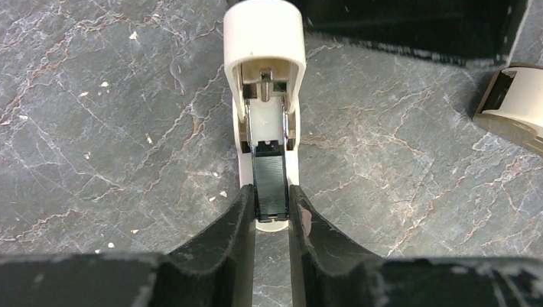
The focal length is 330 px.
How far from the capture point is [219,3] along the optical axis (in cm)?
15.1

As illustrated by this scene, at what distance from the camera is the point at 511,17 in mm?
67

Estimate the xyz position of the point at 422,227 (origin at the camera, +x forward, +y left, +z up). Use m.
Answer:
(0.166, -0.076, -0.037)

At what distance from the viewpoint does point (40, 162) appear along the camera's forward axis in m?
0.16

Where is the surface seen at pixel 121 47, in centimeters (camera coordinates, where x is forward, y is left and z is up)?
(15.2, 6.9, 4.9)

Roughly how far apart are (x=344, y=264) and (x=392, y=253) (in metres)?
0.11

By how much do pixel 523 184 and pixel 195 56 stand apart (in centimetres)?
17.5

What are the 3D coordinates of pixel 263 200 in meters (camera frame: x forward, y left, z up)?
(0.144, 0.003, -0.020)

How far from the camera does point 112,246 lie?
0.16 meters

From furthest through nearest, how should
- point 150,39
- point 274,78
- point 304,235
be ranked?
point 150,39 → point 274,78 → point 304,235

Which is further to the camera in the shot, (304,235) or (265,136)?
(265,136)

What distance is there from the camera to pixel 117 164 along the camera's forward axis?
158 millimetres

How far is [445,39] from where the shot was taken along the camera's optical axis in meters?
0.08

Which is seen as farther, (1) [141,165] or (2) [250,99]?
(1) [141,165]

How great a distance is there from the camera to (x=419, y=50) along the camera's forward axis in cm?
8.3

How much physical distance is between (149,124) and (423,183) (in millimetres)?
136

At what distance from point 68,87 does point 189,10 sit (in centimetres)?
6.6

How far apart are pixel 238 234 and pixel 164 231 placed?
8.5cm

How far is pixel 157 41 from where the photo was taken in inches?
5.98

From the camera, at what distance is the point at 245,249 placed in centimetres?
8.6

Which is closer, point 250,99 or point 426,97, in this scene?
point 250,99

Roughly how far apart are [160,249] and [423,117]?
5.65 inches

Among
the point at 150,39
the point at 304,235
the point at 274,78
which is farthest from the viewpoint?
the point at 150,39
